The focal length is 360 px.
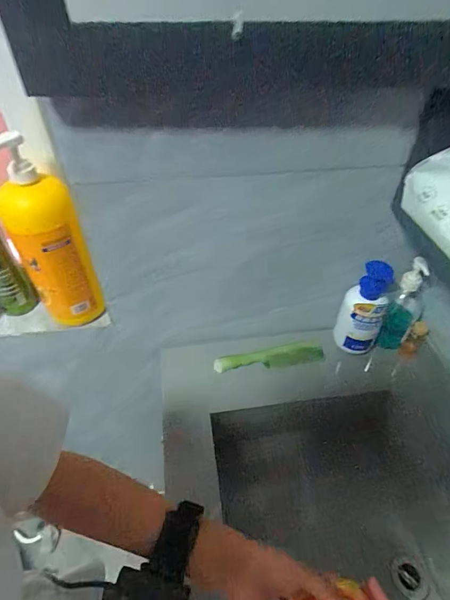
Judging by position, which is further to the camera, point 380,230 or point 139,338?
point 139,338

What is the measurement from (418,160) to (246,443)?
1.716 feet

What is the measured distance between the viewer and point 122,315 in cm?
62.6

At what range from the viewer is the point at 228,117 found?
1.183ft

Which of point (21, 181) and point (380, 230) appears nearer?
point (21, 181)

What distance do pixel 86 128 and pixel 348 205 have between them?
361 millimetres

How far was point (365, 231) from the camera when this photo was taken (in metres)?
0.57

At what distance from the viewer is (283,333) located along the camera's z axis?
2.420 ft

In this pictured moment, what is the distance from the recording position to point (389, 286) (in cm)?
60.9

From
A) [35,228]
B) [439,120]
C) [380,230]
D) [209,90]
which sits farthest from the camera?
[380,230]

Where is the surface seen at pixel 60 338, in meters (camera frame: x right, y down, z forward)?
(-0.296, 0.068, 0.650)

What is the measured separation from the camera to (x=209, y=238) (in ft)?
1.72

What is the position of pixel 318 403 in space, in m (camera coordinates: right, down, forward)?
(0.165, 0.182, 0.637)

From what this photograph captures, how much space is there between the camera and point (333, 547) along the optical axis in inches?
23.89

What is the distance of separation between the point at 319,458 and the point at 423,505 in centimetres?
17.0

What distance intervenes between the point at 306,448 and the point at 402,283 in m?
0.33

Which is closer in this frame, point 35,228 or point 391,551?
point 35,228

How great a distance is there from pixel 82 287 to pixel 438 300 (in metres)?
0.60

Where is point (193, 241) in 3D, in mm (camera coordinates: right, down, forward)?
(-45, -85, 526)

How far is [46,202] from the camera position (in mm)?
469

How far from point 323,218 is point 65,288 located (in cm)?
40.8

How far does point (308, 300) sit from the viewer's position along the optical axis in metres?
0.67

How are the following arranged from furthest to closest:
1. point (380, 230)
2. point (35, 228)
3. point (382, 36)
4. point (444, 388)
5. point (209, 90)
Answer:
point (444, 388)
point (380, 230)
point (35, 228)
point (382, 36)
point (209, 90)
